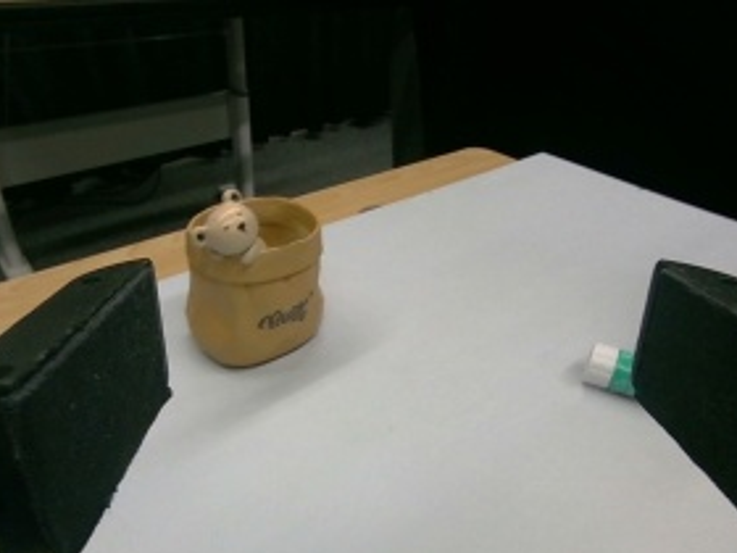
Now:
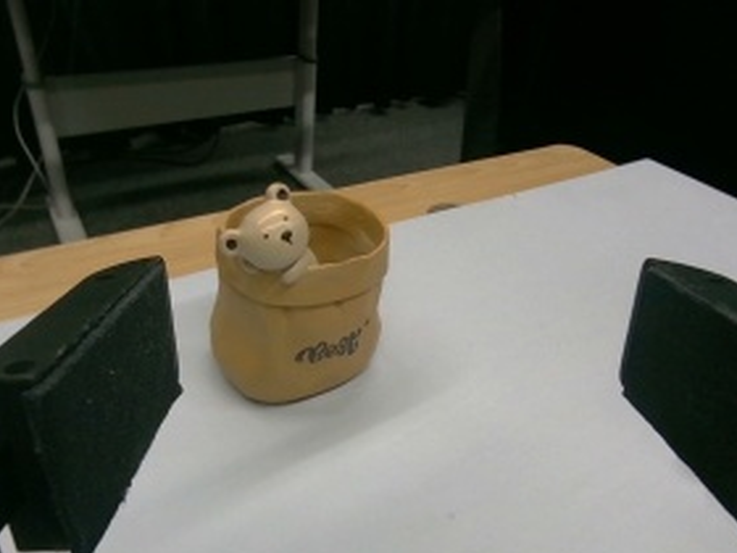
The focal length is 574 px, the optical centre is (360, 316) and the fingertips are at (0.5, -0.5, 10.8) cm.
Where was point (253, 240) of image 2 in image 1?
[216, 233]
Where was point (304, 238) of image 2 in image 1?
[254, 229]
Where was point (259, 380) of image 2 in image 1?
[229, 347]
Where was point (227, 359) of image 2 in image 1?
[202, 334]
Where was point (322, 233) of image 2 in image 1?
[268, 230]
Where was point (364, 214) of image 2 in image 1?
[300, 211]
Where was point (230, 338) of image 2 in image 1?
[203, 317]
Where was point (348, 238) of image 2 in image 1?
[289, 231]
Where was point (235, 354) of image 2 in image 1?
[209, 329]
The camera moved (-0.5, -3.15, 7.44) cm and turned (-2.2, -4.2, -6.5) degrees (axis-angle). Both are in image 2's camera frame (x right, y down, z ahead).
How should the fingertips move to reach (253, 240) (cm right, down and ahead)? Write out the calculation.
In image 1: (216, 233)
Lens distortion: small
Without the rotation = (216, 233) rotated by (2.2, 4.2, 6.5) degrees = (271, 198)
Shift in y = 198 - 240 = -42 px
Pixels from centre = 198 - 316 = -118 px
Depth = (focal length * move down - pixels from centre * move ahead) / shift = (574 * (-3.15) - (-118) * 7.44) / (-42) = (-1808.1 - (-877.92)) / (-42) = -930.18 / (-42) = 22.1 cm
Right of the camera = (x - centre x) * depth / focal length = (253 - 360) * 22.1 / 574 = -4.1 cm
Down from the camera = (y - centre y) * depth / focal length = (240 - 316) * 22.1 / 574 = -2.9 cm
From the fingertips = (right, down, depth) - fingertips = (-4.1, -2.9, 22.1) - (0.5, -0.5, 10.8) = (-4.6, -2.4, 11.3) cm
Between the fingers? no
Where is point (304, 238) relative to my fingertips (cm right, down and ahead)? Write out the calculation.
In image 1: (254, 229)
Lens distortion: small
Without the rotation = (254, 229) rotated by (2.2, 4.2, 6.5) degrees = (308, 198)
Shift in y = 198 - 238 = -40 px
Pixels from centre = 198 - 316 = -118 px
Depth = (focal length * move down - pixels from centre * move ahead) / shift = (574 * (-3.15) - (-118) * 7.44) / (-40) = (-1808.1 - (-877.92)) / (-40) = -930.18 / (-40) = 23.3 cm
Right of the camera = (x - centre x) * depth / focal length = (304 - 360) * 23.3 / 574 = -2.3 cm
Down from the camera = (y - centre y) * depth / focal length = (238 - 316) * 23.3 / 574 = -3.2 cm
From the fingertips = (right, down, depth) - fingertips = (-2.3, -3.2, 23.3) - (0.5, -0.5, 10.8) = (-2.8, -2.7, 12.5) cm
Between the fingers? no
